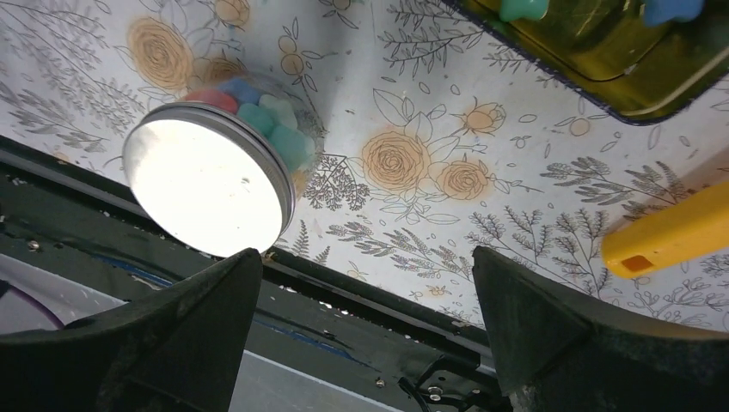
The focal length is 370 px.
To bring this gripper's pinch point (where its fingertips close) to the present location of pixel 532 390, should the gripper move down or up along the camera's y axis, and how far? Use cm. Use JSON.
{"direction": "down", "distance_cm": 2.8}

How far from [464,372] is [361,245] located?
0.513ft

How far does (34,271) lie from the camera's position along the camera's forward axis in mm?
381

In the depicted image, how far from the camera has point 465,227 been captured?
0.776ft

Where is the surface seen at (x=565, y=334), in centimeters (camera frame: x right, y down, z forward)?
(4.2, 2.7, 7.9)

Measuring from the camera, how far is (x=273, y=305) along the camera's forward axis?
0.330 meters

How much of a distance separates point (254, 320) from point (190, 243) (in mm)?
165

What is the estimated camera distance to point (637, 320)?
76 mm

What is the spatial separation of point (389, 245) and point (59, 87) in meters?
0.240

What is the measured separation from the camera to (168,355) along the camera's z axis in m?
0.081

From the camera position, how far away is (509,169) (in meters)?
0.207

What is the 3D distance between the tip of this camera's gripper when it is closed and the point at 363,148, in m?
0.088

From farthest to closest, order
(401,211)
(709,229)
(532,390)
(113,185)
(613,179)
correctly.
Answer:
1. (113,185)
2. (401,211)
3. (613,179)
4. (709,229)
5. (532,390)

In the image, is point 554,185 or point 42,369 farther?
point 554,185

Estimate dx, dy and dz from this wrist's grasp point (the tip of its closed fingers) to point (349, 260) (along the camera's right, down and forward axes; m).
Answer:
(-0.013, 0.019, 0.127)

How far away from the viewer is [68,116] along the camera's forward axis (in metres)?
0.252

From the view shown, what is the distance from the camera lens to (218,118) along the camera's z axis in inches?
6.19

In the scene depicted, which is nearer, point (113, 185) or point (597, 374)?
point (597, 374)

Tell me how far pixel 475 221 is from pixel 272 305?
198mm

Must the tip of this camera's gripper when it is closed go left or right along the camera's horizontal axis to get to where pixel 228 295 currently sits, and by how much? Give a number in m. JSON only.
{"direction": "left", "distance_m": 0.043}

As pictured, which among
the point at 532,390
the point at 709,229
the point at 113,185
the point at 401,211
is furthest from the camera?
the point at 113,185

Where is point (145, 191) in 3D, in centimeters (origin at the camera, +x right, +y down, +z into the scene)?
(-11.3, -0.9, 18.8)

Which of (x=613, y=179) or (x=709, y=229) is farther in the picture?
(x=613, y=179)

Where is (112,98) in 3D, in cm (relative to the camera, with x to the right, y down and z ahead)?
(-16.4, -7.2, 23.5)

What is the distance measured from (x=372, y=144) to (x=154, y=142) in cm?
11.1

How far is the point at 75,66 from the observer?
0.746 ft

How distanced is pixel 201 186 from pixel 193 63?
3.23 inches
